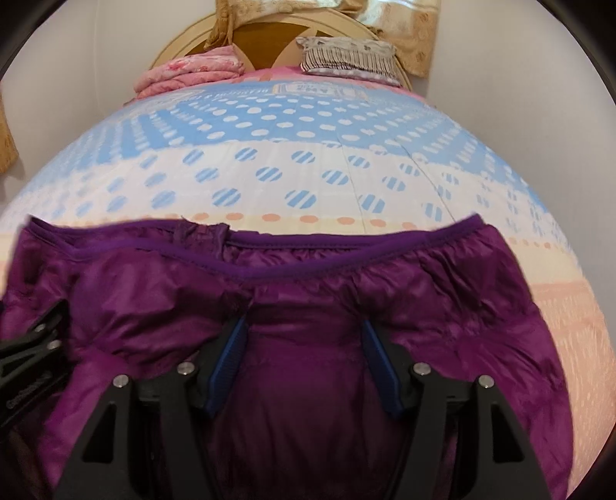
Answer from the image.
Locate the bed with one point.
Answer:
x=269, y=172
